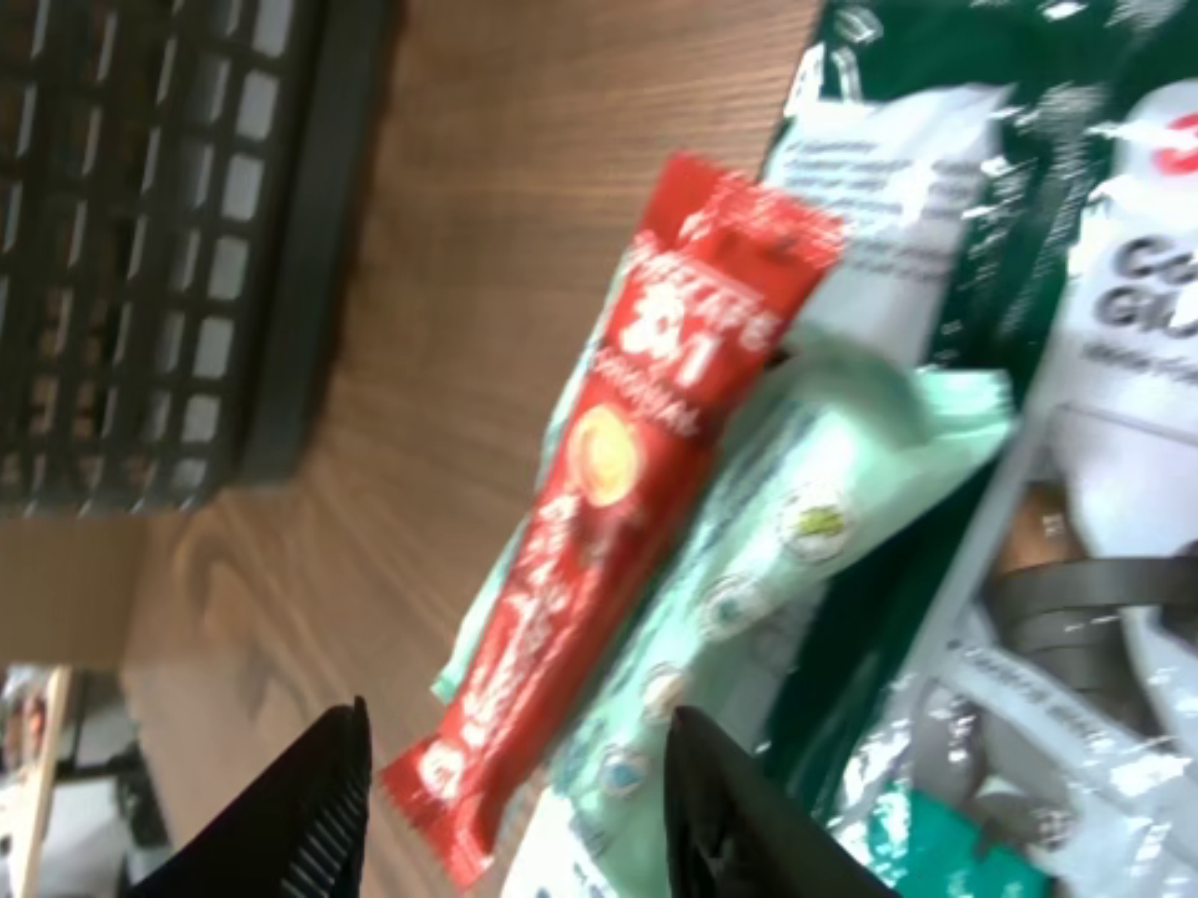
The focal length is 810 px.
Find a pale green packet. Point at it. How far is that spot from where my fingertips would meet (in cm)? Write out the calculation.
Where the fingertips would meet: at (514, 744), depth ≈ 9.5 cm
Pale green packet: at (864, 437), depth ≈ 12.4 cm
Ahead = object depth − fingertip depth = 12.4 − 9.5 = 2.9 cm
Right of the fingertips ≈ 5.4 cm
Down from the fingertips ≈ -3.6 cm
Straight-line distance = √(ahead² + right² + down²) = √(2.9² + 5.4² + (-3.6)²) = 7.1 cm
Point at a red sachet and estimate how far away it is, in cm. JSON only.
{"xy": [732, 250], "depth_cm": 12.4}
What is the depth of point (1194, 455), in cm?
10.4
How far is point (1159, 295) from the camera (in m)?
0.11
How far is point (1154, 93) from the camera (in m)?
0.12
